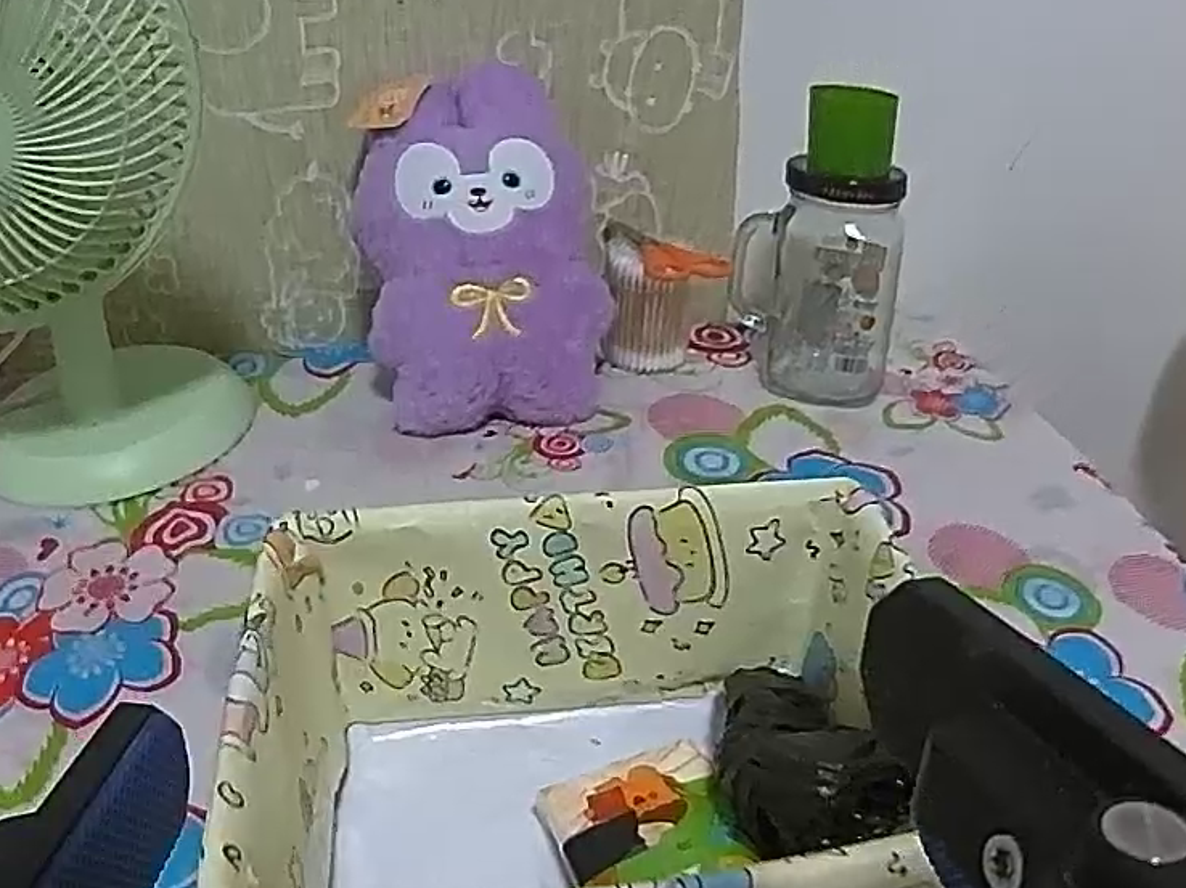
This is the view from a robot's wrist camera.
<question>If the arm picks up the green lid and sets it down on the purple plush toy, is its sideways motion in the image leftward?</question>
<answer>yes</answer>
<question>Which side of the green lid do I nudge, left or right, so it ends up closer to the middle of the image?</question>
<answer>right</answer>
